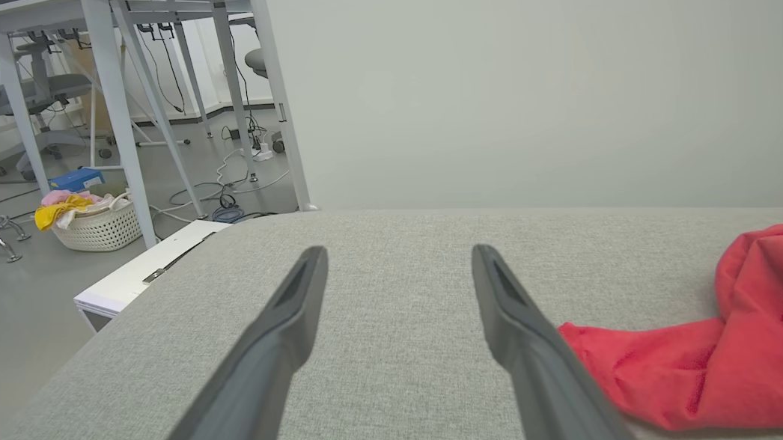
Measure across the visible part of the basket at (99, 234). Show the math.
Actual span ~ 13.5 cm
Opposite edges: (91, 213), (106, 251)
Span in the image = sqrt((106 - 91)**2 + (251 - 213)**2) = 41 px
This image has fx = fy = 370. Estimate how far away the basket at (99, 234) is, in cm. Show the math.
Depth = focal length * actual span / span in the image = 370 * 13.5 / 41 = 121.8 cm
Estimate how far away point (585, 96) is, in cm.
56.6
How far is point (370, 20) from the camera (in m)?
0.570
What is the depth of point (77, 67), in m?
2.113
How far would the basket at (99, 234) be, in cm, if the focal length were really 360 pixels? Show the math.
Depth = focal length * actual span / span in the image = 360 * 13.5 / 41 = 118.5 cm
